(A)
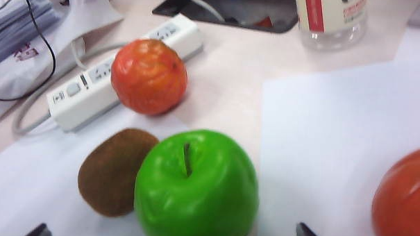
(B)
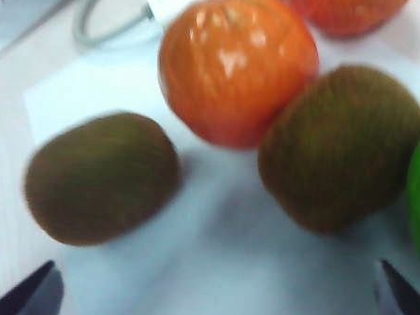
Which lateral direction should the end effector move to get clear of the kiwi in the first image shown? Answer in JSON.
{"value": "right"}

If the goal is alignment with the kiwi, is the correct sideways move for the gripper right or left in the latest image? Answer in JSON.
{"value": "right"}

